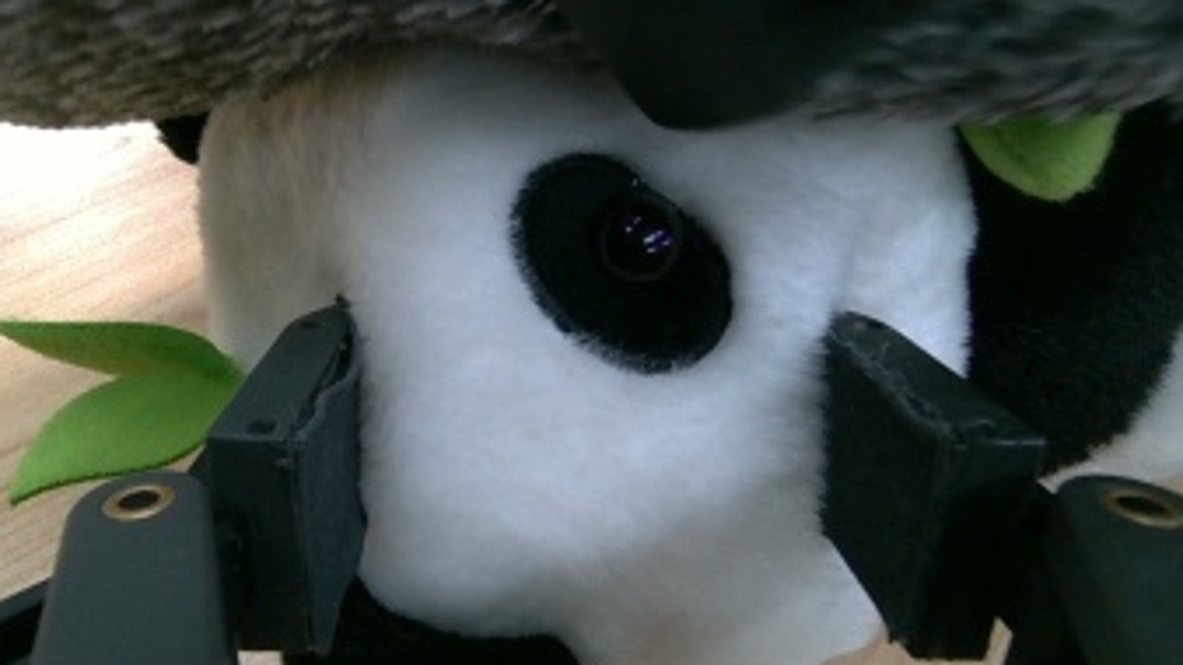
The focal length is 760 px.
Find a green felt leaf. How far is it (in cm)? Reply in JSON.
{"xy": [1041, 155], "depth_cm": 8.4}
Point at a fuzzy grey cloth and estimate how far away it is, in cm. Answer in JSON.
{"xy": [232, 26], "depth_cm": 7.2}
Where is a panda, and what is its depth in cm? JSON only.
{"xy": [593, 267], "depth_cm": 8.0}
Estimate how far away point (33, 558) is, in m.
0.133
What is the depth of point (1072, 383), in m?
0.095
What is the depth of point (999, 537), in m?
0.064
